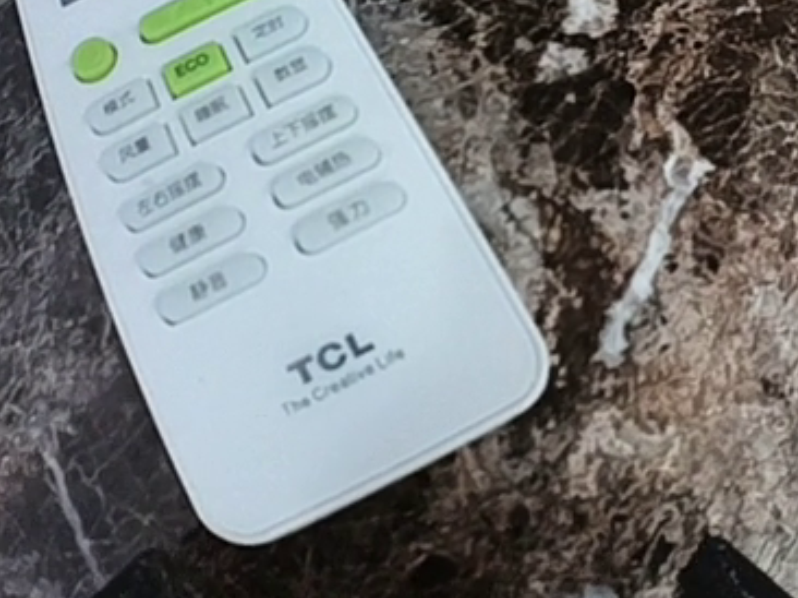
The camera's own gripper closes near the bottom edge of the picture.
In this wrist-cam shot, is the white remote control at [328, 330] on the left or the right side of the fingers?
left
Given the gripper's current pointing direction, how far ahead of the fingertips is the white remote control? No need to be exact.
1 inch
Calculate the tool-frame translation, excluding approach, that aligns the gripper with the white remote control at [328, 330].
1.5 cm left, then 2.7 cm up
